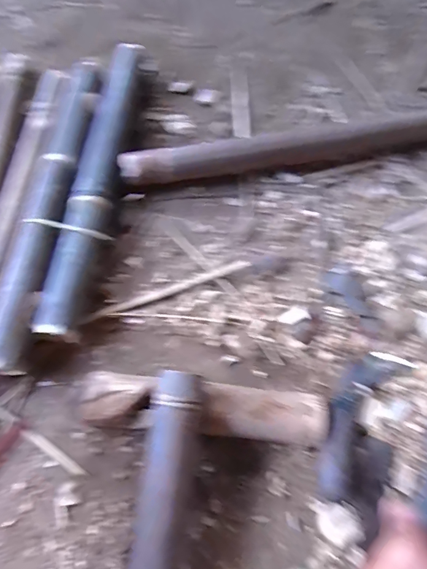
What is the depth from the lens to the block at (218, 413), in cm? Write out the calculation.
Edges: (80, 397), (327, 420)
True size across the view ≈ 33.7 cm
Size in the image = √((327 - 80)² + (420 - 397)²) = 248 px
Focal length ≈ 410 px
Depth = focal length · true size / size in the image = 410 · 33.7 / 248 = 55.7 cm
